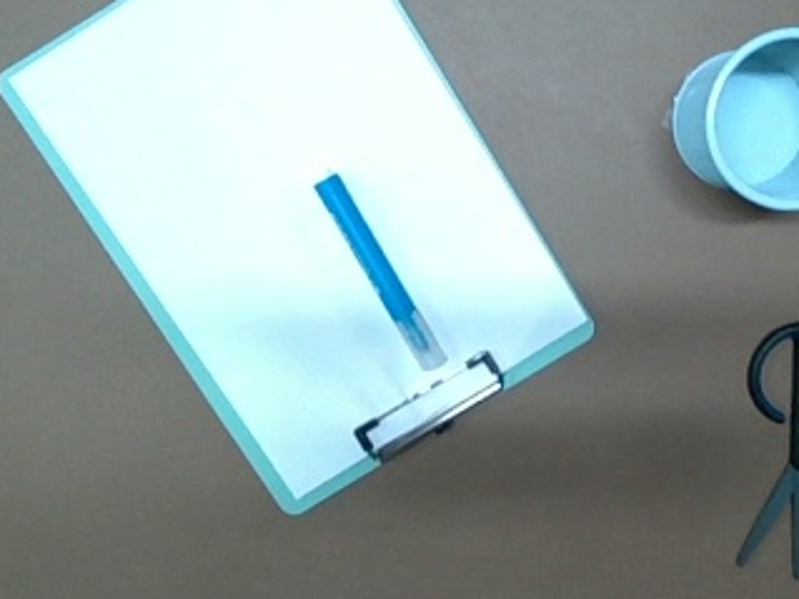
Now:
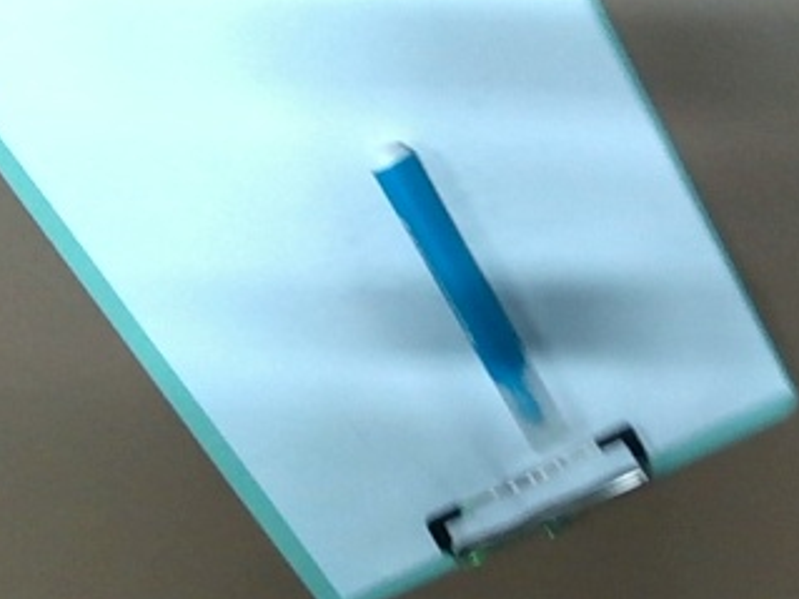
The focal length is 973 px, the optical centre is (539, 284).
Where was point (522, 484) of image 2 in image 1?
[418, 400]
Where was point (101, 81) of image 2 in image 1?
[144, 141]
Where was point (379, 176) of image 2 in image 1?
[317, 187]
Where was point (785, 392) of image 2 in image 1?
[587, 323]
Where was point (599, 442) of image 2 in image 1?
[468, 365]
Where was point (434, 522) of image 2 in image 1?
[359, 433]
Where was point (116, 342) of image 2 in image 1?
[145, 314]
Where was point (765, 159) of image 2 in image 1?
[557, 171]
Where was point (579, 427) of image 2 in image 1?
[454, 356]
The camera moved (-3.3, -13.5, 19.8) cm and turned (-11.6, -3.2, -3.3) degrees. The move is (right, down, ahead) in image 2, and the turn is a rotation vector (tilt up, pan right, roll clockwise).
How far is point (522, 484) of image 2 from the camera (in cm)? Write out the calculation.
Match in image 1: (418, 400)
Lens distortion: small
With the camera's turn undone = (418, 400) rotated by (11.6, 3.2, 3.3) degrees = (473, 197)
Parallax in y = 197 - 484 = -287 px
Pixels from centre = 197 - 284 = -87 px
Depth = (focal length · move down - pixels from centre · move ahead) / parallax = (973 · (-13.5) - (-87) · 19.8) / (-287) = (-13135.5 - (-1722.6)) / (-287) = -11412.9 / (-287) = 39.8 cm
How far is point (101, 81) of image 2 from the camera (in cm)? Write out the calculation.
Match in image 1: (144, 141)
Lens distortion: small
With the camera's turn undone = (144, 141) rotated by (11.6, 3.2, 3.3) degrees = (202, -86)
Parallax in y = -86 - 81 = -167 px
Pixels from centre = -86 - 284 = -370 px
Depth = (focal length · move down - pixels from centre · move ahead) / parallax = (973 · (-13.5) - (-370) · 19.8) / (-167) = (-13135.5 - (-7326)) / (-167) = -5809.5 / (-167) = 34.8 cm
